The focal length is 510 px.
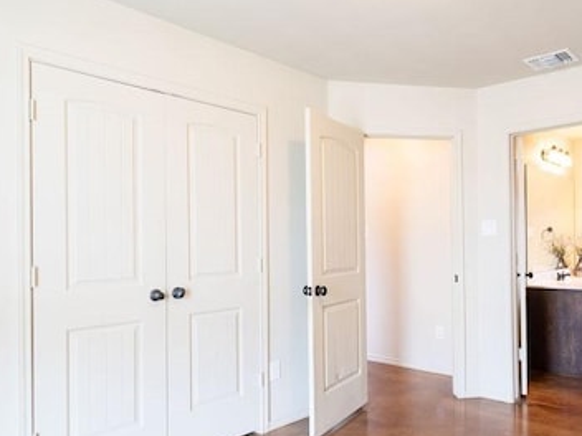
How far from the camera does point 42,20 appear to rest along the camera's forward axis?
8.39 feet

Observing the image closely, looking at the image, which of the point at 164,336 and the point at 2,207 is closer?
the point at 2,207

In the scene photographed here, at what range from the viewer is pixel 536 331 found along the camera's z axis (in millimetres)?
4231

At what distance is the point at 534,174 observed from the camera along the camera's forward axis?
475 centimetres

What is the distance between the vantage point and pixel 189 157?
9.91ft

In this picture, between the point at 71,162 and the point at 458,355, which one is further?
the point at 458,355

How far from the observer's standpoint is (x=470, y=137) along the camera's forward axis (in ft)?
12.3

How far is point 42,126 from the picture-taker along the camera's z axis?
8.30 feet

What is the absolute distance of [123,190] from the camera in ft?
9.08

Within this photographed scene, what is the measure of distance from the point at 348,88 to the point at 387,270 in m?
1.94

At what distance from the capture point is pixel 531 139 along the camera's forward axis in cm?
459

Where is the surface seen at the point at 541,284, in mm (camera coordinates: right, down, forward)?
(2253, 601, 4221)

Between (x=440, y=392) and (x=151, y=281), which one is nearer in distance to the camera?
(x=151, y=281)

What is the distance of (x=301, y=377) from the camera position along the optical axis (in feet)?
11.5

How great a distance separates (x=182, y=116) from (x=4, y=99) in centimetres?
84

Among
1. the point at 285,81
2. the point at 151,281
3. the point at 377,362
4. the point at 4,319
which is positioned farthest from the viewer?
the point at 377,362

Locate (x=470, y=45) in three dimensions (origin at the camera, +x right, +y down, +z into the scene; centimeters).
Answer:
(108, -104, 296)

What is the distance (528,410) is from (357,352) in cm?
128

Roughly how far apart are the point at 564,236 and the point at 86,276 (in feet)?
15.0

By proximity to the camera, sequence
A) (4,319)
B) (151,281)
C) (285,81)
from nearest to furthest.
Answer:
(4,319)
(151,281)
(285,81)

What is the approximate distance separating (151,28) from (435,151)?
105 inches

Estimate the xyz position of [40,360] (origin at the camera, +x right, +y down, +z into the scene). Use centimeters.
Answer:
(-107, 64, 246)

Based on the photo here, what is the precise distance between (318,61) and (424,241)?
80.7 inches
